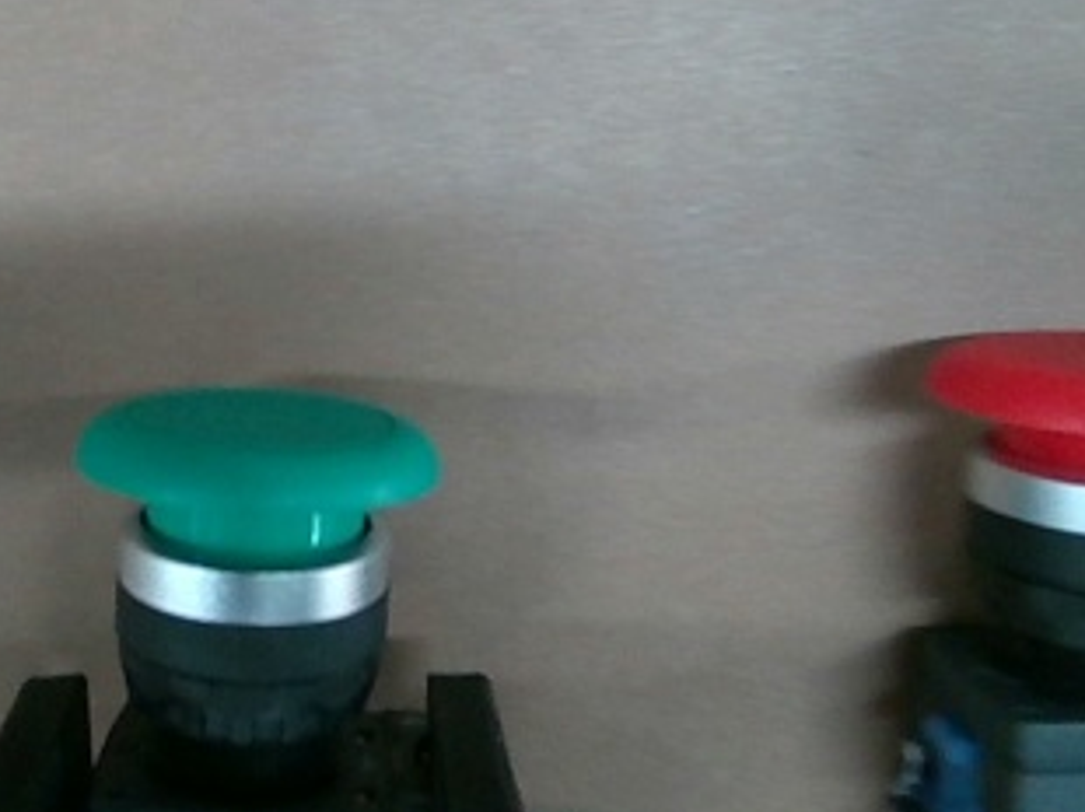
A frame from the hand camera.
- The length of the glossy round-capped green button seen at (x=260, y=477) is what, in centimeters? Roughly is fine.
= 4
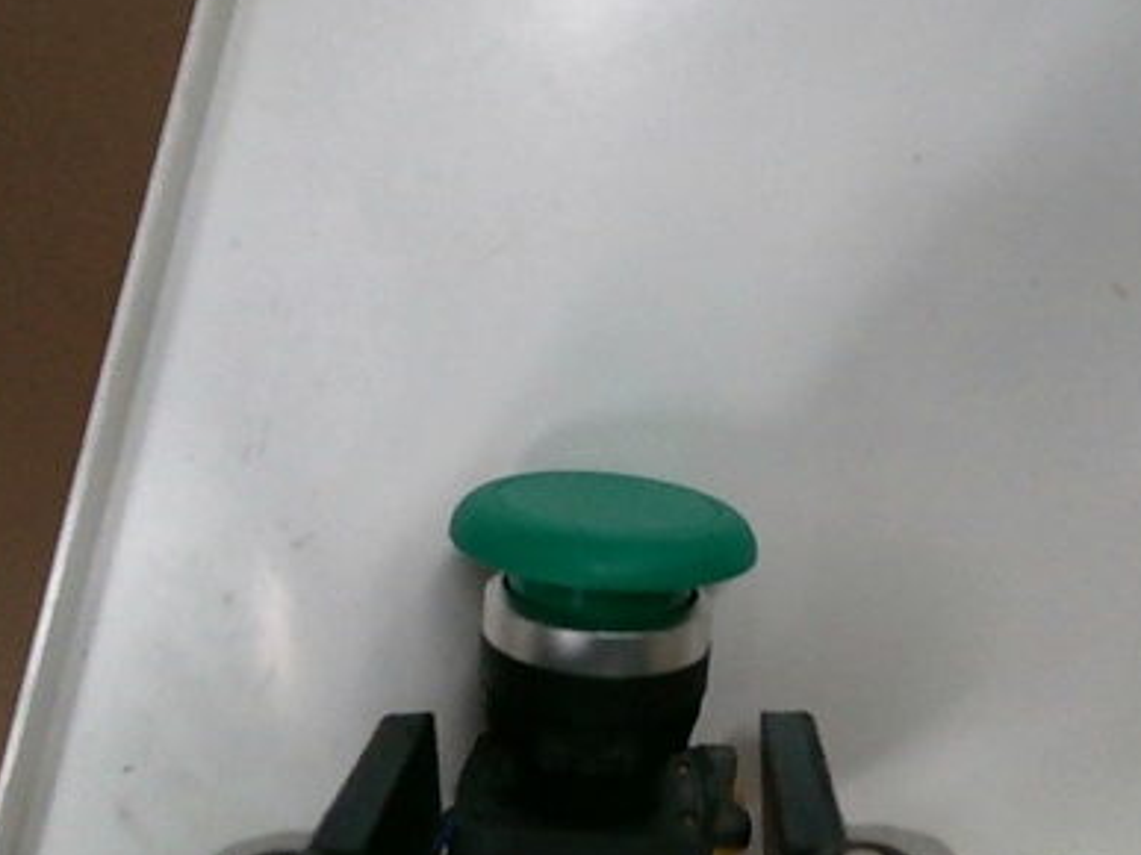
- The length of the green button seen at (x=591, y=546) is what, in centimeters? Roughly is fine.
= 4
